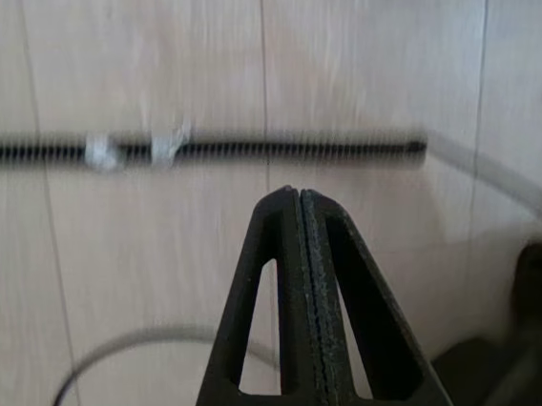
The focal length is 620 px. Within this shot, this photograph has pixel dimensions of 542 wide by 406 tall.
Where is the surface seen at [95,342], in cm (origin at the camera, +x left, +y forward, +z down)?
(17.2, 59.1, 13.7)

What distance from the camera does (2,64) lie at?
509 mm

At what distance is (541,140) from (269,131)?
9.72 inches

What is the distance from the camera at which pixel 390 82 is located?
0.550 metres

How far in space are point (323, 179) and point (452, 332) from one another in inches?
8.21

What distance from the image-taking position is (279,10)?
1.726ft

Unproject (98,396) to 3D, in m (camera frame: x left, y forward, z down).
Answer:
(0.175, 0.606, 0.196)

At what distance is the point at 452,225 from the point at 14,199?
0.401m

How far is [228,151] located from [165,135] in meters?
0.056

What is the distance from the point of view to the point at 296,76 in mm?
538

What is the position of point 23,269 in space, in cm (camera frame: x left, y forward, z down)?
(23.0, 55.8, 6.1)

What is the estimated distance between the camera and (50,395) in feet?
1.968

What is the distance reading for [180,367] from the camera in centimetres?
60.8

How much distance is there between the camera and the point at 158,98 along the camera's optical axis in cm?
53.1

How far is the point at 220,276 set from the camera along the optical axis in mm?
586

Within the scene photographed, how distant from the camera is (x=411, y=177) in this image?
1.881ft

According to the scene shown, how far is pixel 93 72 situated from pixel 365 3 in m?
0.236

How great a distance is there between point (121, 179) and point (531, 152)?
1.217 feet
